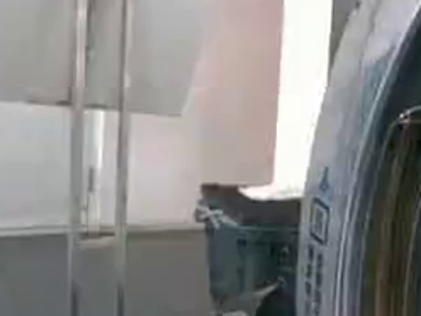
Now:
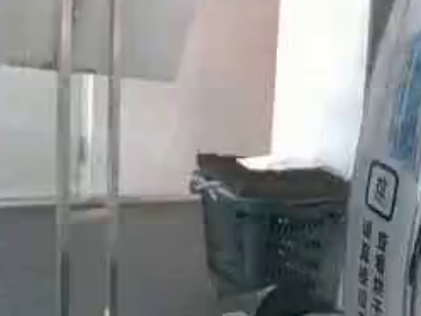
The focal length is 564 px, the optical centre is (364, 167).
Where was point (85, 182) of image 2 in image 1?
[95, 211]
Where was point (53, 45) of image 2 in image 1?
[68, 82]
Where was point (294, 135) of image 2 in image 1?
[293, 166]
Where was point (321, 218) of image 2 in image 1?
hidden
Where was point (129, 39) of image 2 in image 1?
[138, 77]
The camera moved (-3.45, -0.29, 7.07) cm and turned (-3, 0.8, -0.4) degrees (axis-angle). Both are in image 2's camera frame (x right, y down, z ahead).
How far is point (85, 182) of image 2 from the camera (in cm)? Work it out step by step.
In image 1: (95, 211)
Lens distortion: small
Without the rotation = (95, 211) rotated by (3, -0.8, 0.4) degrees = (86, 180)
Parallax in y = 180 - 182 = -2 px, too small to triangulate
Depth: about 311.7 cm
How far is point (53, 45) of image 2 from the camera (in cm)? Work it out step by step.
In image 1: (68, 82)
Lens distortion: small
Without the rotation = (68, 82) rotated by (3, -0.8, 0.4) degrees = (56, 49)
Parallax in y = 49 - 45 = 4 px, too small to triangulate
Depth: about 123.8 cm
